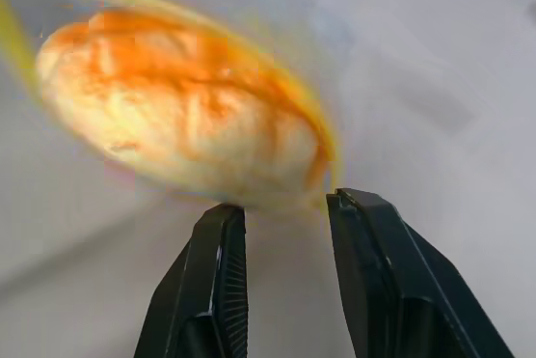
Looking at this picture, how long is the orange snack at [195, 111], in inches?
2.7
